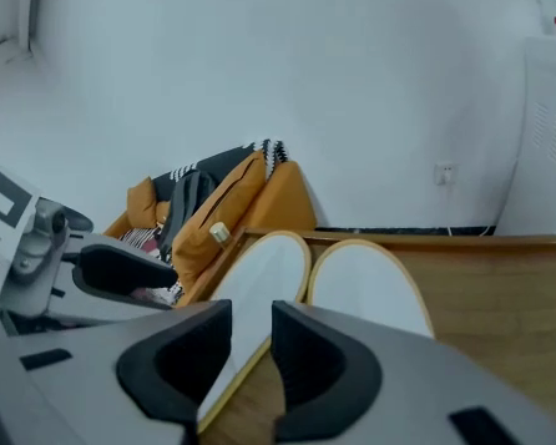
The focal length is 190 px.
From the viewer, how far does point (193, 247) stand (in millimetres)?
388

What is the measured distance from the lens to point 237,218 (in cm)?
53.9

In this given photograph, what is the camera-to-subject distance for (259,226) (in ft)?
1.794

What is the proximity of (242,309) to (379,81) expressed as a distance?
69.0cm

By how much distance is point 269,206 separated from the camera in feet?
1.979

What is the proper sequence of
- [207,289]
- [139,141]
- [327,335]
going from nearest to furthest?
[327,335] < [207,289] < [139,141]

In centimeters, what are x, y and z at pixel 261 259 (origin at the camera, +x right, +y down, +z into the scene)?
(-2.1, 4.9, 24.4)

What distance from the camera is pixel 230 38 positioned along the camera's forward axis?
1.585 feet

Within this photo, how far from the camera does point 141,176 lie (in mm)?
1328

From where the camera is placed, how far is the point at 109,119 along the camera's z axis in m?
0.976

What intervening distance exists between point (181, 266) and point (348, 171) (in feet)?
2.279

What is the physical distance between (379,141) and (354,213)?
36.5 centimetres

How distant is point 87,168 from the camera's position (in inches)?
52.22

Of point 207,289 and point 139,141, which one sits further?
point 139,141

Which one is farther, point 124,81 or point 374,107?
point 124,81

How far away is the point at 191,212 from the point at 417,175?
0.982 meters

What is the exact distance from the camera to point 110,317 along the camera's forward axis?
0.082 meters

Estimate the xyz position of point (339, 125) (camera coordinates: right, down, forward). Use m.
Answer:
(0.230, -0.345, 0.623)

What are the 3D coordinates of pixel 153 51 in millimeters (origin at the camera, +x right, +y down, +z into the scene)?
(-559, -814, 564)

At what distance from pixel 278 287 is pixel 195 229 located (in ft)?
0.920

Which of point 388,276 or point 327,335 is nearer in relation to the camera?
point 327,335

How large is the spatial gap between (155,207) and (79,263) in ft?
4.562

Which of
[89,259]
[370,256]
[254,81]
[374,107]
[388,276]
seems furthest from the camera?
[254,81]
